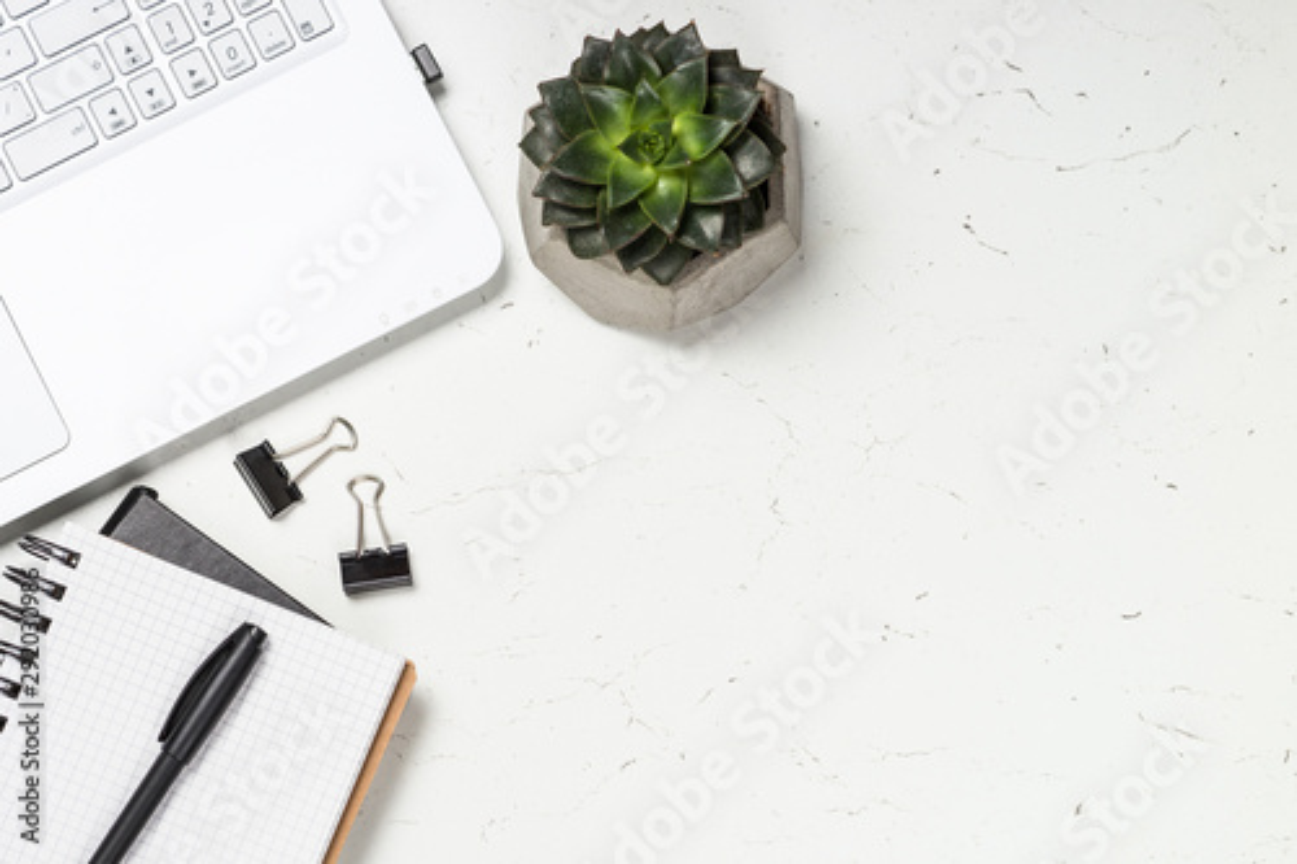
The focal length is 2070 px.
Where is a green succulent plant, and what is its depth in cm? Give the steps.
Position in the image: (652, 151)
Endpoints: (522, 144), (779, 156)
Apparent span = sqrt((779 - 522)**2 + (156 - 144)**2) = 257 px
Actual span ~ 9.2 cm
Distance = focal length * actual span / apparent span = 2070 * 9.2 / 257 = 74.1 cm
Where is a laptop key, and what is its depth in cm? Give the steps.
Position in the image: (71, 79)
Endpoints: (37, 94), (107, 60)
Apparent span = sqrt((107 - 37)**2 + (94 - 60)**2) = 78 px
Actual span ~ 2.9 cm
Distance = focal length * actual span / apparent span = 2070 * 2.9 / 78 = 77.0 cm
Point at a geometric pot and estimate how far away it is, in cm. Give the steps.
Position in the image: (699, 273)
Endpoints: (561, 289), (800, 206)
Apparent span = sqrt((800 - 561)**2 + (289 - 206)**2) = 253 px
Actual span ~ 9.7 cm
Distance = focal length * actual span / apparent span = 2070 * 9.7 / 253 = 79.4 cm
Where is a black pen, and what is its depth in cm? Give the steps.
Position in the image: (185, 732)
Endpoints: (105, 862), (255, 626)
Apparent span = sqrt((255 - 105)**2 + (862 - 626)**2) = 280 px
Actual span ~ 10.6 cm
Distance = focal length * actual span / apparent span = 2070 * 10.6 / 280 = 78.4 cm
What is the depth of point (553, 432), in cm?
83.1
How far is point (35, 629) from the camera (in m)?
0.796
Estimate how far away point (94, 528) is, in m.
0.821
